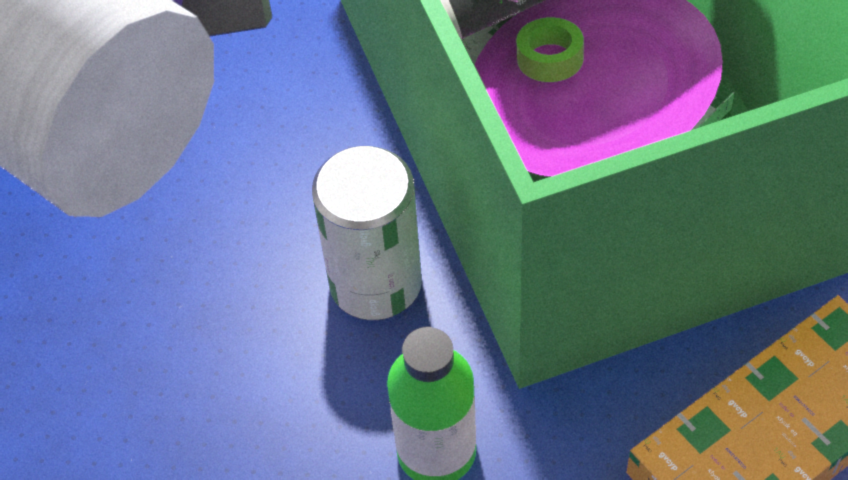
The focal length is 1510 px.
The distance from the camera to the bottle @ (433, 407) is 90.3 centimeters.
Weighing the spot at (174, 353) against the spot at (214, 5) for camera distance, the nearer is the spot at (214, 5).
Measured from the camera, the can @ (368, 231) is 95.9 centimeters away.
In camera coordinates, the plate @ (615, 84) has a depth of 109.1 centimeters.
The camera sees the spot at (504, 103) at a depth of 110.2 centimeters.
